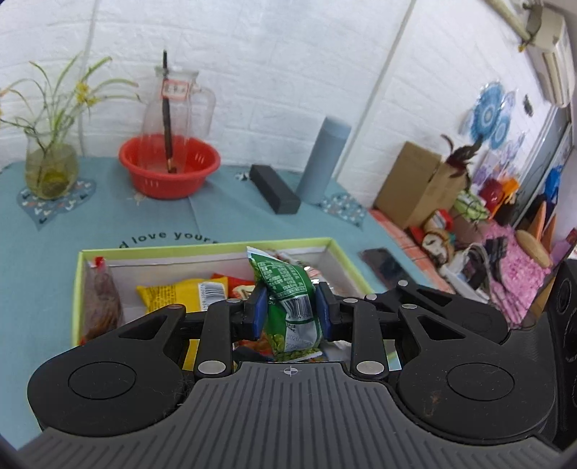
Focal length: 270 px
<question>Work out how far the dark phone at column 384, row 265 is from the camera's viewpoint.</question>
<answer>47.2 centimetres</answer>
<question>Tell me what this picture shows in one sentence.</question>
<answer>A black gripper holds a green-and-white packet over an open box of assorted packets on a table, with a jug in a red bowl and a vase of flowers behind it against a white brick wall.</answer>
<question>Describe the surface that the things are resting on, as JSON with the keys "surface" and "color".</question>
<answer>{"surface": "tabletop", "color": "blue-grey"}</answer>
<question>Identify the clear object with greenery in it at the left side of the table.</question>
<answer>It is a glass vase holding a plant with yellow flowers.</answer>
